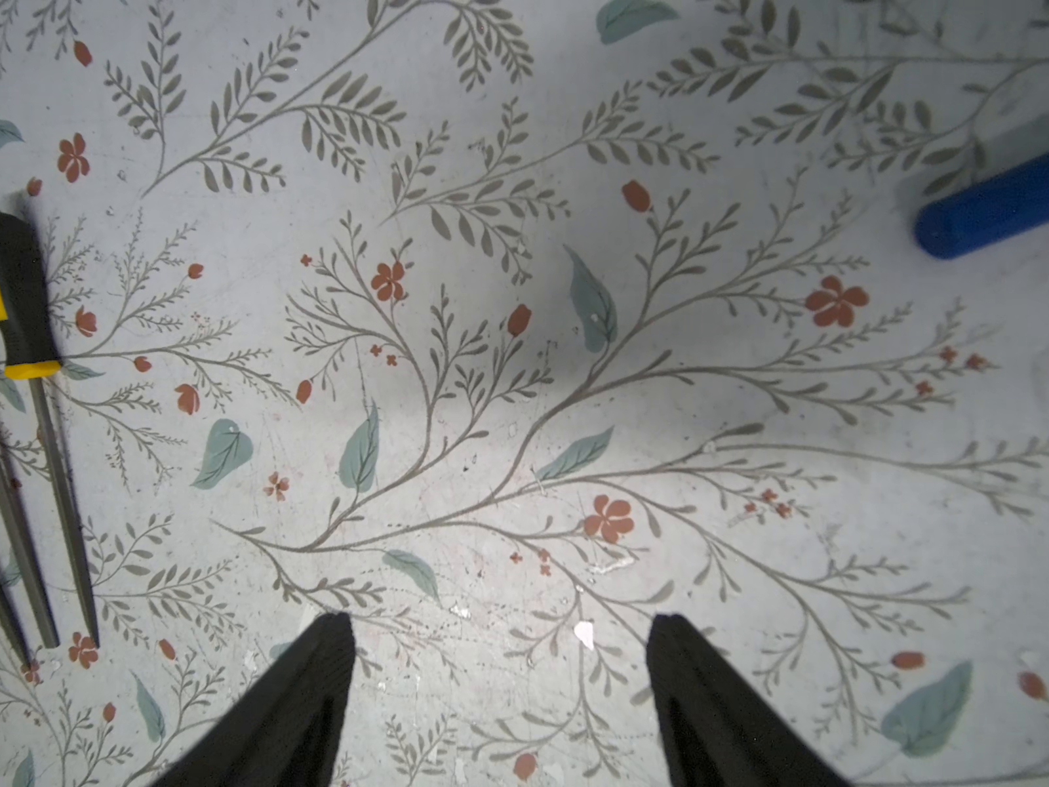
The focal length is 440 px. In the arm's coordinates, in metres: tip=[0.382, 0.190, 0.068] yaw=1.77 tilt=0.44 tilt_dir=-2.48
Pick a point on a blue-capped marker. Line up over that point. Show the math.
Blue-capped marker: at (971, 211)
Where the gripper would land: (544, 528)
Offset right in the image ≈ 0.109 m
Offset up in the image ≈ 0.091 m
Image right, in the arm's axes = (cos(yaw), sin(yaw)) = (cos(1.77), sin(1.77)) = (-0.198, 0.980)
Image up, in the arm's axes = (-sin(yaw), cos(yaw)) = (-0.980, -0.198)
Move = offset right × image right + offset up × image up = 0.109 × (-0.198, 0.980) + 0.091 × (-0.980, -0.198) = (-0.111, 0.089) m
New position = tip + move = (0.382, 0.190) + (-0.111, 0.089) = (0.271, 0.279) m
Distance to move = √((-0.111)² + 0.089²) = 0.142 m
Lined up before the move (within 0.02 m)? 0.142 ≥ 0.02, so no
